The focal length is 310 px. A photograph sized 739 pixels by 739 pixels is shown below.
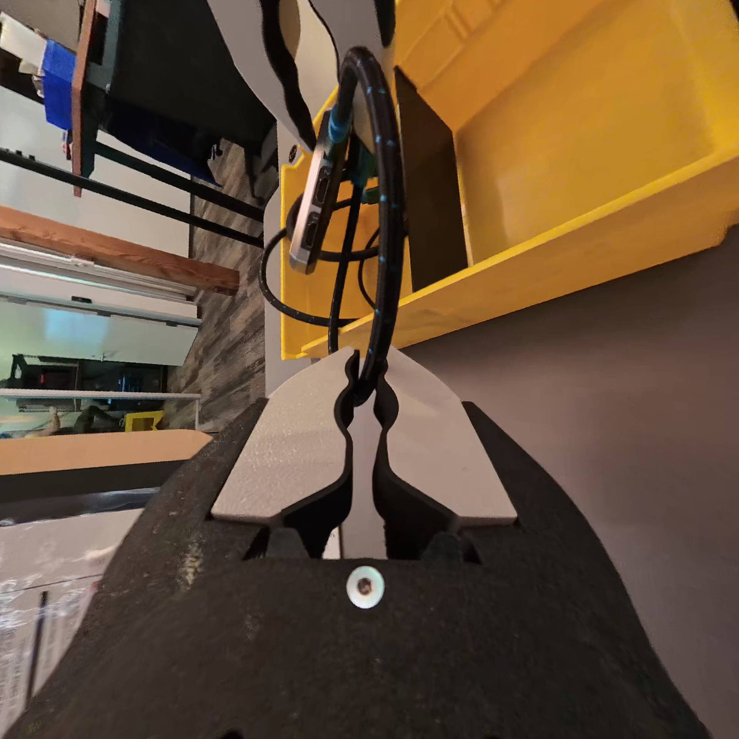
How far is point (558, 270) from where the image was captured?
0.511 feet

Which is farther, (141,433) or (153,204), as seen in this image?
(153,204)

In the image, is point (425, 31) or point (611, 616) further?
point (425, 31)

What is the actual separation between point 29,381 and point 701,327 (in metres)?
6.37

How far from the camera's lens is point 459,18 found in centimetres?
20.5

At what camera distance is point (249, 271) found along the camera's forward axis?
2.71 metres

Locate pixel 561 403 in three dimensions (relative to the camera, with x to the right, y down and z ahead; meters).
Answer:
(0.126, 0.022, 0.203)

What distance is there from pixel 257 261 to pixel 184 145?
877 millimetres

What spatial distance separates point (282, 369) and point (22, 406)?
5.12 meters

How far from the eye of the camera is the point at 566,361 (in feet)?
0.67

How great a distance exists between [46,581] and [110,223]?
17.367 feet

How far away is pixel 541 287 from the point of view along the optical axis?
180 mm

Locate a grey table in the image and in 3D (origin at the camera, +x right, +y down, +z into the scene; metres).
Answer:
[580,400], at (0.133, 0.019, 0.195)

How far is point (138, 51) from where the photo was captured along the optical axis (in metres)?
0.89

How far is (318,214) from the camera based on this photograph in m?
0.19

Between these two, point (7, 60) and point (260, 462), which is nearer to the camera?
point (260, 462)

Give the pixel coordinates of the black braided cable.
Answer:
[386,224]

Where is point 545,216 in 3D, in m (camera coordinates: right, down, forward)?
(0.124, -0.108, 0.218)

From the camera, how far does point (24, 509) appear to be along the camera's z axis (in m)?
0.24
